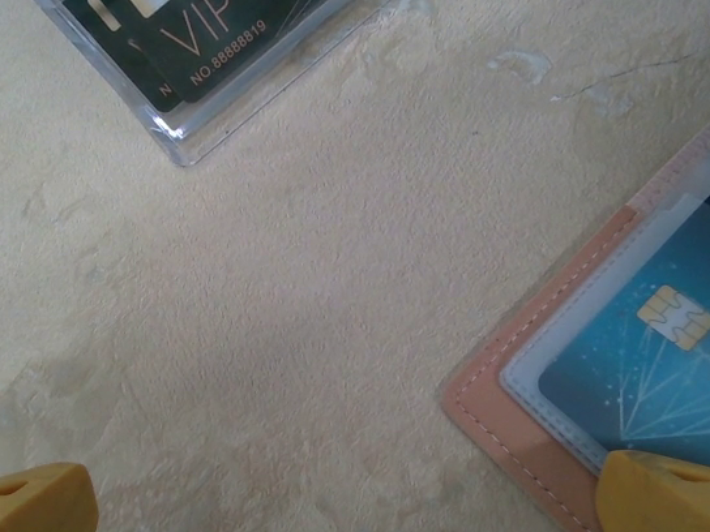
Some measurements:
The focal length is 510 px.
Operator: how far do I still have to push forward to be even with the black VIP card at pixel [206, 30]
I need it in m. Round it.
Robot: 0.08
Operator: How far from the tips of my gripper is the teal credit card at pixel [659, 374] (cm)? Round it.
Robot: 6
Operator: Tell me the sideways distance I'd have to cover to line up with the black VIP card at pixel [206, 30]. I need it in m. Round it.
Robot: left: 0.04
